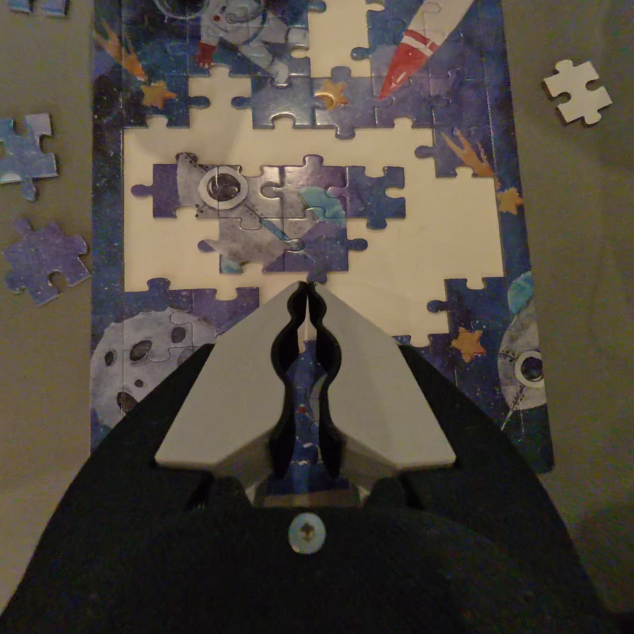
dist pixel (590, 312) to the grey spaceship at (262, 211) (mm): 176
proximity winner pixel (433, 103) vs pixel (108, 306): pixel (108, 306)
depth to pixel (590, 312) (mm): 165
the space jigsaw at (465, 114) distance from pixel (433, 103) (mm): 18
